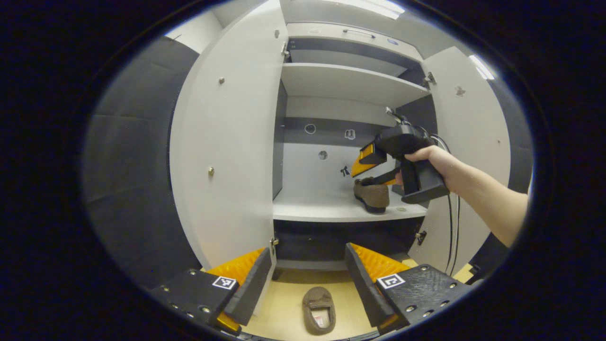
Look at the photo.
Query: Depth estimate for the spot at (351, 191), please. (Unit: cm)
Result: 58.6
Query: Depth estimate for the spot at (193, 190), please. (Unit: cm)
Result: 9.0
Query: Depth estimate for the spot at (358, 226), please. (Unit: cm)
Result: 61.9
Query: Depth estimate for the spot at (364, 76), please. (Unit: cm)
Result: 34.1
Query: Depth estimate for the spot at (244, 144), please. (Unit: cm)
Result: 17.6
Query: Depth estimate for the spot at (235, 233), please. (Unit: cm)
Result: 15.6
